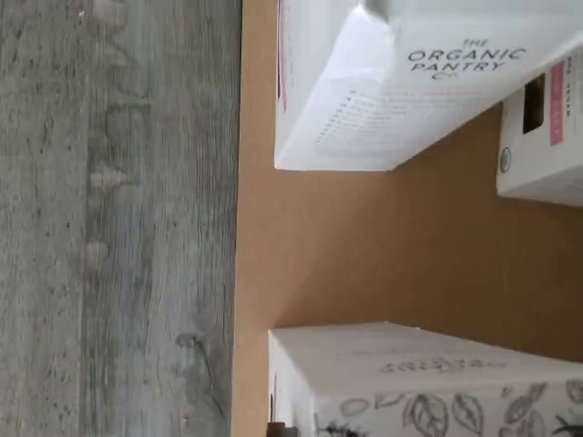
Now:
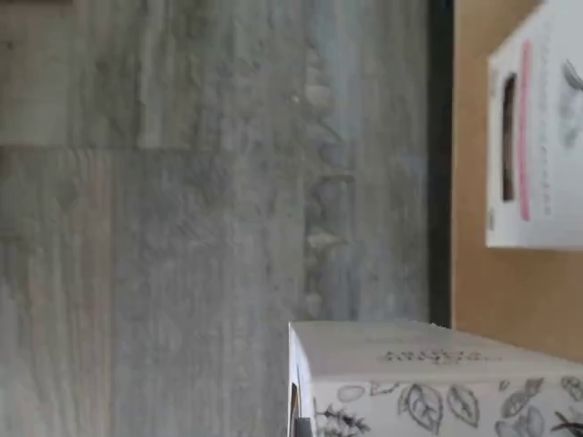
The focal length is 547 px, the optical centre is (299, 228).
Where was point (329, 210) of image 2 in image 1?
[119, 143]
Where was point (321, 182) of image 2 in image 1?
[109, 110]
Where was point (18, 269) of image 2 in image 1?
out of view
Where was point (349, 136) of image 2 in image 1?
[145, 58]
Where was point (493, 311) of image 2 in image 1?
[283, 243]
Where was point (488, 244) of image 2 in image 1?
[276, 166]
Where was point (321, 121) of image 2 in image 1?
[111, 40]
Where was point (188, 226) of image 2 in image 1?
out of view
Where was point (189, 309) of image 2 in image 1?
out of view
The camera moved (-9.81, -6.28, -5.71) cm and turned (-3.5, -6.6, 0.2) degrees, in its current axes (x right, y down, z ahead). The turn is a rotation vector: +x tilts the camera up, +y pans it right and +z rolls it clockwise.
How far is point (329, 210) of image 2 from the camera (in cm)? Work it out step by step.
Match in image 1: (119, 143)
Lens distortion: small
With the camera's turn undone = (119, 143) rotated by (3.5, 6.6, -0.2) degrees = (185, 112)
Disparity in x = 185 - 329 = -144 px
Pixels from centre = 185 - 299 = -114 px
Depth = (focal length * move right - pixels from centre * move ahead) / disparity = (547 * (-9.81) - (-114) * (-5.71)) / (-144) = (-5366.07 - 650.94) / (-144) = -6017.01 / (-144) = 41.8 cm
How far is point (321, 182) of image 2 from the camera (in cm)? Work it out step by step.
Match in image 1: (109, 110)
Lens distortion: small
With the camera's turn undone = (109, 110) rotated by (3.5, 6.6, -0.2) degrees = (174, 80)
Disparity in x = 174 - 321 = -147 px
Pixels from centre = 174 - 299 = -125 px
Depth = (focal length * move right - pixels from centre * move ahead) / disparity = (547 * (-9.81) - (-125) * (-5.71)) / (-147) = (-5366.07 - 713.75) / (-147) = -6079.82 / (-147) = 41.4 cm
